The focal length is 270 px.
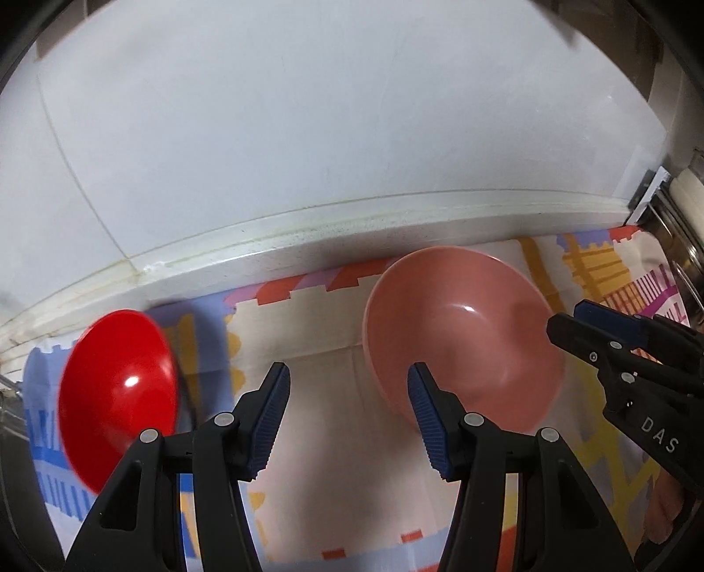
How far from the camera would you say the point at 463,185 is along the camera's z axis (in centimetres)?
18.9

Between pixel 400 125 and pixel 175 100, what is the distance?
0.424 ft

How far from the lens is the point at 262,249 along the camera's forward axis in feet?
0.593

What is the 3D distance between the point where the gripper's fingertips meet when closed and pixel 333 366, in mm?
43

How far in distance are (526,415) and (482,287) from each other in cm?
9.0

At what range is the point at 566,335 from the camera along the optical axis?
10.3 cm

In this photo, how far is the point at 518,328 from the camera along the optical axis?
6.18 inches

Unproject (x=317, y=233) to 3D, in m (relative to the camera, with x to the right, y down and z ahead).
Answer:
(-0.022, -0.046, 0.187)

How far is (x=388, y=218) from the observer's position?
0.635 feet

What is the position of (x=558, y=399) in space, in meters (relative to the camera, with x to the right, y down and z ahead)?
(0.164, 0.078, 0.153)

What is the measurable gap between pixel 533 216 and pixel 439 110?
15.7cm

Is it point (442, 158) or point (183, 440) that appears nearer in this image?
point (183, 440)

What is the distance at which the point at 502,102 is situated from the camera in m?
0.127

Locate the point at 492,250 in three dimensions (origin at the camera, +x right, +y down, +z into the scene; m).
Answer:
(0.132, -0.045, 0.220)

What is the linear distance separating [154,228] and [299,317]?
0.124 metres

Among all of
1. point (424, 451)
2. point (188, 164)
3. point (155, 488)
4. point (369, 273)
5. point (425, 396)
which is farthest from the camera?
point (369, 273)

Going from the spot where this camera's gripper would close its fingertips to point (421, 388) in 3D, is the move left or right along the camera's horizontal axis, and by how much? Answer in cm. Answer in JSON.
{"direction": "right", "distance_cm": 2.7}

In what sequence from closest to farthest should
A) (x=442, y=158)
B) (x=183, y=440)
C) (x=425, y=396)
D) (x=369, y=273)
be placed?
1. (x=183, y=440)
2. (x=425, y=396)
3. (x=442, y=158)
4. (x=369, y=273)

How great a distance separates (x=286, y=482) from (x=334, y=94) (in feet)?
0.727

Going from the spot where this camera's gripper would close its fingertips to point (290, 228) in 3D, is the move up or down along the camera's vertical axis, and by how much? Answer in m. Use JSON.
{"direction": "up", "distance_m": 0.084}

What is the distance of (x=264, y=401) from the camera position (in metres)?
0.085

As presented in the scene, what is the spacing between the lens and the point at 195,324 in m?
0.182

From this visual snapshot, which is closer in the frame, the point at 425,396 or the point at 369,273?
the point at 425,396

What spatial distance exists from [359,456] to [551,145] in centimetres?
29.0

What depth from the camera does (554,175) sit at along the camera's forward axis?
19.3 centimetres

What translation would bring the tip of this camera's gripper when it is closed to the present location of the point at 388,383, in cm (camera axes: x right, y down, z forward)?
(2.0, 0.8, 0.2)
